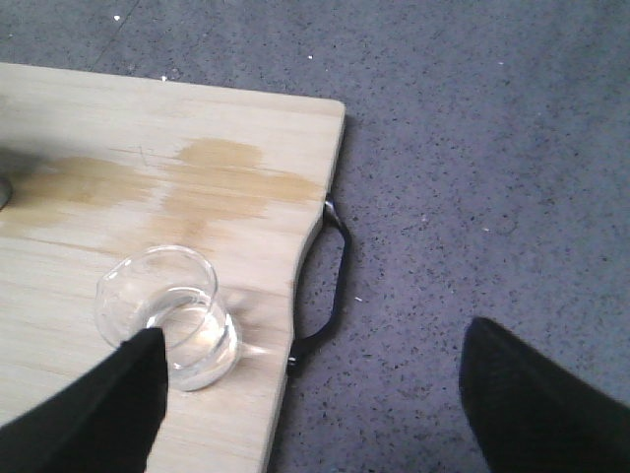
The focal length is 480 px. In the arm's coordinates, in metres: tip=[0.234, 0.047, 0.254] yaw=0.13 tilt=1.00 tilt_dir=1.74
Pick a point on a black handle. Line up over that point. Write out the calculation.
Black handle: at (305, 345)
Where the gripper would land: (340, 468)
Error right in the image ≈ -0.014 m
Error up in the image ≈ 0.054 m
Image right, in the arm's axes = (cos(yaw), sin(yaw)) = (cos(0.13), sin(0.13)) = (0.992, 0.130)
Image up, in the arm's axes = (-sin(yaw), cos(yaw)) = (-0.130, 0.992)
Move = error right × image right + error up × image up = -0.014 × (0.992, 0.130) + 0.054 × (-0.130, 0.992) = (-0.021, 0.052) m
New position = tip + move = (0.234, 0.047) + (-0.021, 0.052) = (0.213, 0.099) m
Distance to move = √((-0.021)² + 0.052²) = 0.056 m
Lined up already (within 0.02 m)? 0.056 ≥ 0.02, so no
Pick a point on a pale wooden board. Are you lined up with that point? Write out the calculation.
Pale wooden board: at (123, 165)
Where the gripper would land: (340, 468)
Error right in the image ≈ -0.130 m
Error up in the image ≈ 0.177 m
Image right, in the arm's axes = (cos(yaw), sin(yaw)) = (cos(0.13), sin(0.13)) = (0.992, 0.130)
Image up, in the arm's axes = (-sin(yaw), cos(yaw)) = (-0.130, 0.992)
Move = error right × image right + error up × image up = -0.130 × (0.992, 0.130) + 0.177 × (-0.130, 0.992) = (-0.152, 0.159) m
New position = tip + move = (0.234, 0.047) + (-0.152, 0.159) = (0.082, 0.206) m
Distance to move = √((-0.152)² + 0.159²) = 0.220 m
Lined up (within 0.02 m)? 0.220 ≥ 0.02, so no
